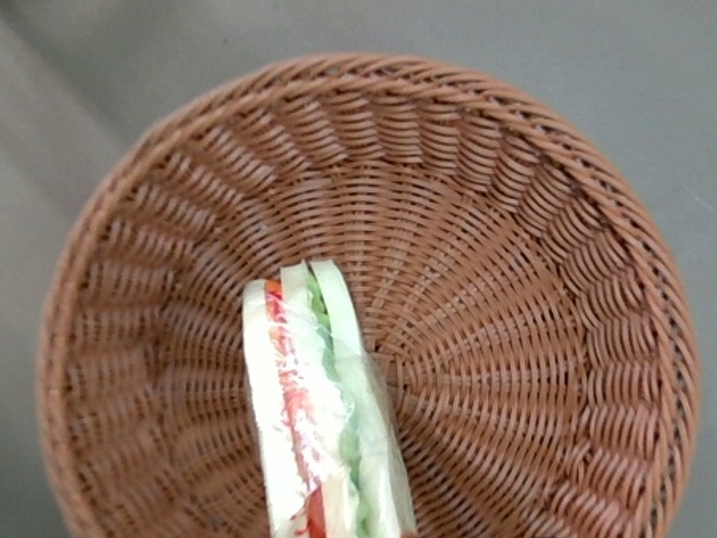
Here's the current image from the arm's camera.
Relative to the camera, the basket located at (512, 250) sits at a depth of 30.4 centimeters.
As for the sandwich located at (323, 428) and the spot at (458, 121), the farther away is the spot at (458, 121).
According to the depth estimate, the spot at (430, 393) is 30.4 centimeters from the camera.
